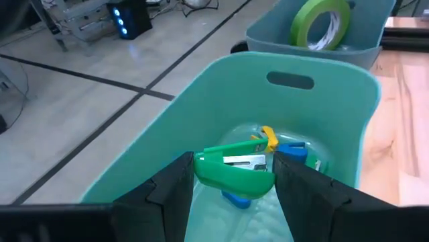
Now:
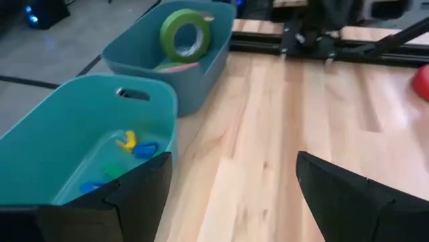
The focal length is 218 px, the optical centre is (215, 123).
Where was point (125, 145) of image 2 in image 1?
[264, 142]
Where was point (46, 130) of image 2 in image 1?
[194, 111]
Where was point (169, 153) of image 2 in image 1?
on the gripper
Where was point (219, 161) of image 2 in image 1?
[399, 178]
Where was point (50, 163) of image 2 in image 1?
[192, 150]
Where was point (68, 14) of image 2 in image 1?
[151, 27]
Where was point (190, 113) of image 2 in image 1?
hidden
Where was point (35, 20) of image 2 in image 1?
[125, 30]
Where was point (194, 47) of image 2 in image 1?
[323, 41]
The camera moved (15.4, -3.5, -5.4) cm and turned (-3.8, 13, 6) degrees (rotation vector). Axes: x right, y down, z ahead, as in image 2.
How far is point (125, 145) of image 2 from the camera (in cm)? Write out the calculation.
In image 1: (264, 142)
Lens distortion: small
With the camera's turn undone = (264, 142) rotated by (3.8, -13, -6) degrees = (215, 125)
Parallax in x = 215 - 125 = 90 px
Pixels from centre = 215 - 215 = 0 px
Depth = (focal length × move right - pixels from centre × move ahead) / parallax = (218 × 15.4 - 0 × (-5.4)) / 90 = (3357.2 - 0) / 90 = 3357.2 / 90 = 37.3 cm
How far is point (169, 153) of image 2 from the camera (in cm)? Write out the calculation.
In image 1: it moves with the camera, so can't triangulate
Estimated depth ≈ 10.6 cm
